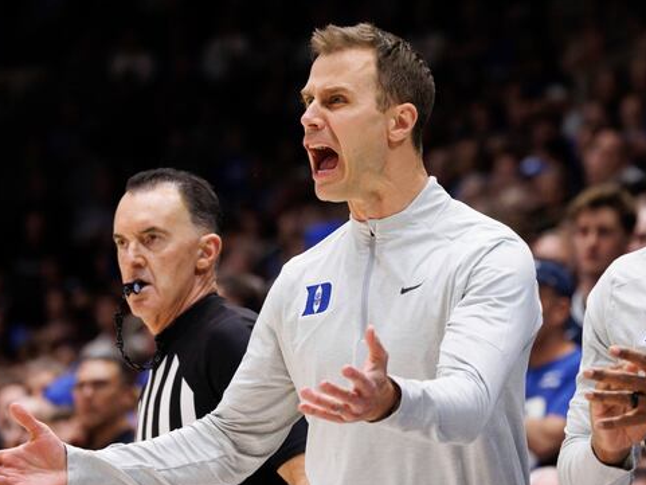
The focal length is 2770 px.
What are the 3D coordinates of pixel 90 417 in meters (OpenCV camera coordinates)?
(-1.03, 0.77, 12.24)

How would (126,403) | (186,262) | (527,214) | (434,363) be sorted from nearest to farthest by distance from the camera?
(434,363) → (186,262) → (126,403) → (527,214)

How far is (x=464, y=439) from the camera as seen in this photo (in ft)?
18.6

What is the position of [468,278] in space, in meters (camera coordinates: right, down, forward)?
(0.33, 0.08, 6.30)

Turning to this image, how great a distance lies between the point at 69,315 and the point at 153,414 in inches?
553

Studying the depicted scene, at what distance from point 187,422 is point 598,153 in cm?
780

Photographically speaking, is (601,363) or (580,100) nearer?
(601,363)

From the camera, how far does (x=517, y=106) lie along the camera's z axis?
19.9 metres

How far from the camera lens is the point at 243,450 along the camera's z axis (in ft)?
23.3

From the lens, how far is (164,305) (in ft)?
28.4

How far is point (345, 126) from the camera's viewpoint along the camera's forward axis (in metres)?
6.69

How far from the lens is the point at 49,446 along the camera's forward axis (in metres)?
6.63

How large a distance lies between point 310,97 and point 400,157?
0.27 metres

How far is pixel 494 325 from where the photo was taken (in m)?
5.97

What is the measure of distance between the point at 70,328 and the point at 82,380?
9.01 metres

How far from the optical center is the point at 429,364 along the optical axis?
6.32 meters

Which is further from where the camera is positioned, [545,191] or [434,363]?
[545,191]

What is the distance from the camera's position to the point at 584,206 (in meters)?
12.0

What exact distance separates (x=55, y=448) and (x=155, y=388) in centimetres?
176

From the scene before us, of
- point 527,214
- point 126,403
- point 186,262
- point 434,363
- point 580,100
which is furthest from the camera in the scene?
point 580,100

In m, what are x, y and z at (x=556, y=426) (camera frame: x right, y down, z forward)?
(0.84, 0.66, 9.94)

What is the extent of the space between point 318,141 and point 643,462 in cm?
231

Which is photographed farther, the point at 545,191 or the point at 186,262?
the point at 545,191
